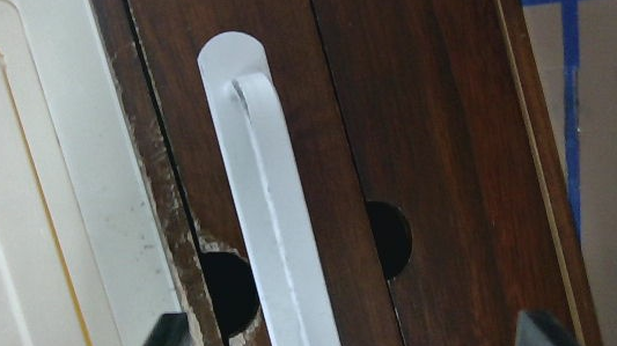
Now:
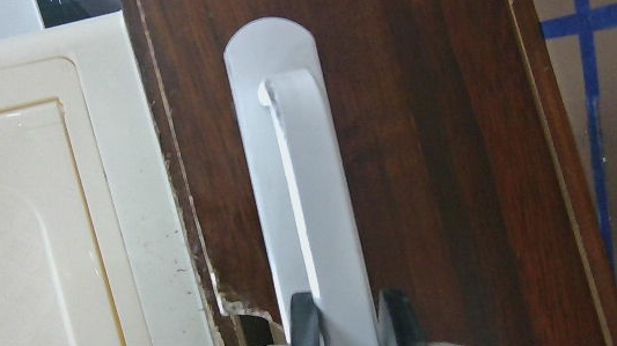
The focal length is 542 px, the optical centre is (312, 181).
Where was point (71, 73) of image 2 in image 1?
[12, 19]
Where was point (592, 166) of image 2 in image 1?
[564, 135]
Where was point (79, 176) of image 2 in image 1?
[26, 141]
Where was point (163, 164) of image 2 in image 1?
[126, 128]
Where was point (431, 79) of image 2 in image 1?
[413, 42]
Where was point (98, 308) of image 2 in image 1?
[54, 291]
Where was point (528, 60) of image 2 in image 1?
[506, 27]
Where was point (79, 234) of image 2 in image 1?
[28, 208]
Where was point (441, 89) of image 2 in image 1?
[423, 54]
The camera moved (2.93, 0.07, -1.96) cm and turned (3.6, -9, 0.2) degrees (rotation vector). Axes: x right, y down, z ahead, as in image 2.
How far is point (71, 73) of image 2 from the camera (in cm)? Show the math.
Match in image 1: (12, 19)
Lens distortion: small
Without the rotation = (12, 19) rotated by (-3.6, 9, -0.2) degrees = (118, 66)
Parallax in x = 118 - 71 = 47 px
Pixels from centre = 118 - 312 = -194 px
Depth = (focal length × move right - pixels from centre × move ahead) / parallax = (542 × 2.93 - (-194) × (-1.96)) / 47 = (1588.06 - 380.24) / 47 = 1207.82 / 47 = 25.7 cm
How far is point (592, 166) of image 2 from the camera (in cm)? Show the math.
Match in image 1: (564, 135)
Lens distortion: small
Without the rotation = (564, 135) rotated by (-3.6, 9, -0.2) degrees = (675, 165)
Parallax in x = 675 - 592 = 83 px
Pixels from centre = 675 - 312 = 363 px
Depth = (focal length × move right - pixels from centre × move ahead) / parallax = (542 × 2.93 - 363 × (-1.96)) / 83 = (1588.06 - (-711.48)) / 83 = 2299.54 / 83 = 27.7 cm
